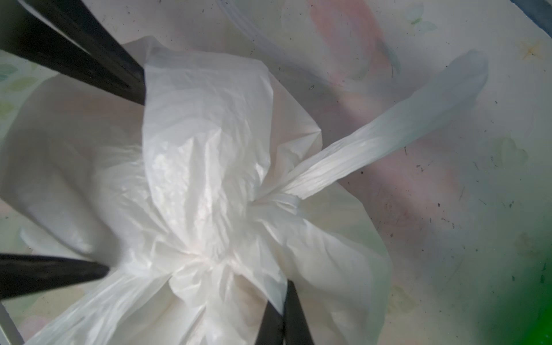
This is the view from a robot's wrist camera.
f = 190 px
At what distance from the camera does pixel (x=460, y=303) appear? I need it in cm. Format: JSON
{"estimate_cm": 21.4}
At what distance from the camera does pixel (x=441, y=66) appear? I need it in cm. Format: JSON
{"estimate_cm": 25.0}
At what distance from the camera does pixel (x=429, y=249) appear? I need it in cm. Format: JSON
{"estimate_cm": 22.1}
